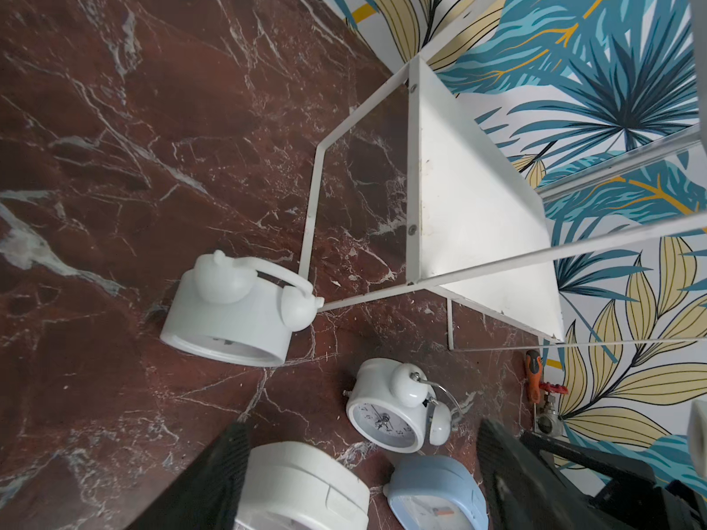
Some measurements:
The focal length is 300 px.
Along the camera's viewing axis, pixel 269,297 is 20.0 centimeters out.
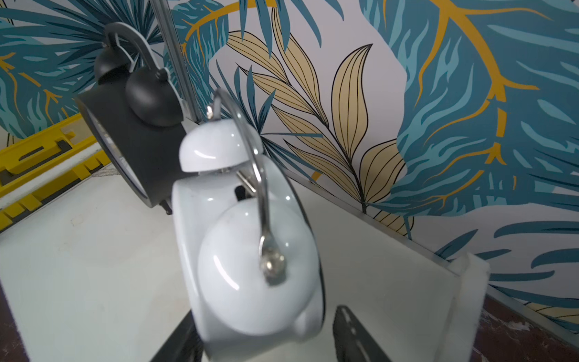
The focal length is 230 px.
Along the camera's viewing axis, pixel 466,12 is 31.6 centimeters out.
